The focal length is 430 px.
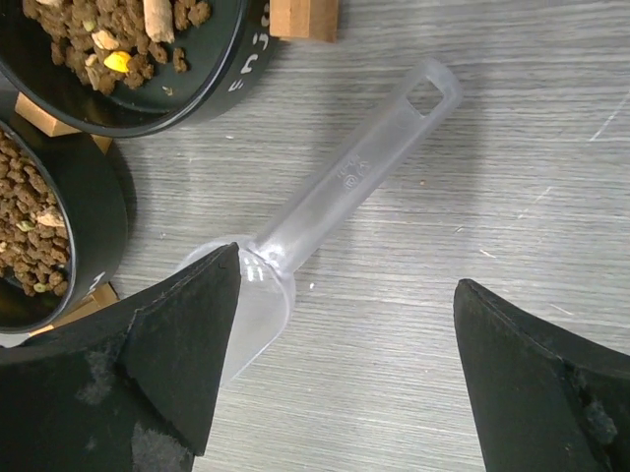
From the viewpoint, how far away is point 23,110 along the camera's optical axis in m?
0.202

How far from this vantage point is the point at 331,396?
0.263 meters

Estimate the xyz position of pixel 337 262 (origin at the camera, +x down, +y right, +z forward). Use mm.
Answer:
(14, 12, 231)

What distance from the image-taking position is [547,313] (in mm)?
206

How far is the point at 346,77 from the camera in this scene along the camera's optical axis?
197 millimetres

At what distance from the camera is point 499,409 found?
100mm

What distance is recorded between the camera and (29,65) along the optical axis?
0.191 m

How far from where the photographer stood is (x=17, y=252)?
0.810 feet

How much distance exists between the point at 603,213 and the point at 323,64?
14.6 centimetres

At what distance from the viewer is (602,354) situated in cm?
7.6

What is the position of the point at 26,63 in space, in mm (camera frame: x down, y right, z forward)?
(-73, -122, 190)

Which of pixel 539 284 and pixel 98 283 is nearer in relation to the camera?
pixel 539 284

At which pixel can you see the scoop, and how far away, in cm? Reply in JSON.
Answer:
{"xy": [354, 177], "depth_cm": 19.9}

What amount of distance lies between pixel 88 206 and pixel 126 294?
0.289 ft

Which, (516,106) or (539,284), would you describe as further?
(539,284)

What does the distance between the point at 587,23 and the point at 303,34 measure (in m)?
0.115

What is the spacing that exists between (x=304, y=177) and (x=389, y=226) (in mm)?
50

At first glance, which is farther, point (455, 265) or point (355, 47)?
point (455, 265)
